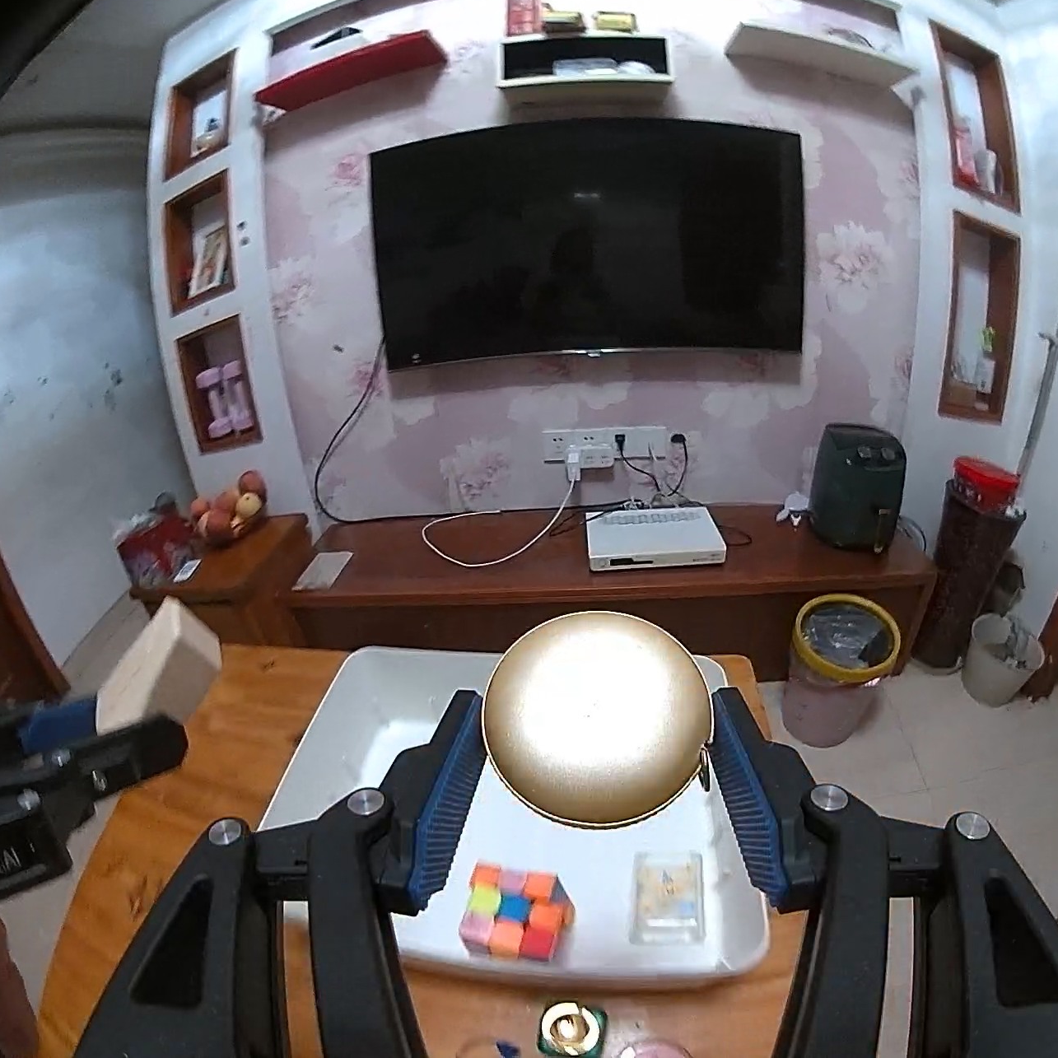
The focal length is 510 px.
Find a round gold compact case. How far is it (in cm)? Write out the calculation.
Pixel: (596, 717)
Endpoints: (491, 678), (701, 760)
Apparent span = sqrt((701 - 491)^2 + (760 - 678)^2) = 225 px
Physical span ≈ 4.8 cm
Depth = focal length * physical span / apparent span = 510 * 4.8 / 225 = 10.9 cm
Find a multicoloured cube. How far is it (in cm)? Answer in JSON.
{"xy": [518, 911], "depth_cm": 23.5}
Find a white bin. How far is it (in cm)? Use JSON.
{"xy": [304, 754], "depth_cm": 29.6}
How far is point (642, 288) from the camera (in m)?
1.018
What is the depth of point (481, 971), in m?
0.206
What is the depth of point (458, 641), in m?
1.143
